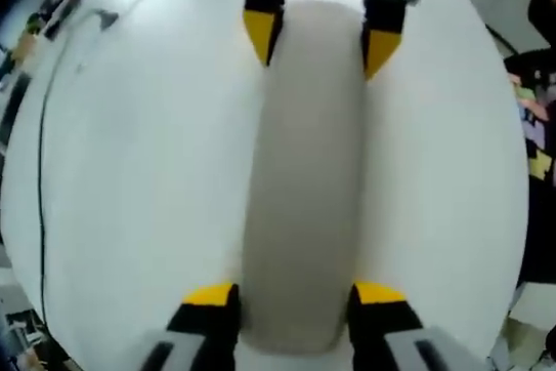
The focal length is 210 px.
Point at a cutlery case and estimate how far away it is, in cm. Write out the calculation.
Location: (304, 171)
Edge pixels: (251, 173), (361, 181)
Apparent size = sqrt((361 - 251)**2 + (181 - 173)**2) = 110 px
Real size ~ 5.4 cm
Distance = focal length * real size / apparent size = 210 * 5.4 / 110 = 10.3 cm
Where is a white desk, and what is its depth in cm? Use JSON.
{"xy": [146, 171], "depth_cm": 12.9}
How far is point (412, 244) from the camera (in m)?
0.125
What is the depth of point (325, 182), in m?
0.095
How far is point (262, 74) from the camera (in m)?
0.139
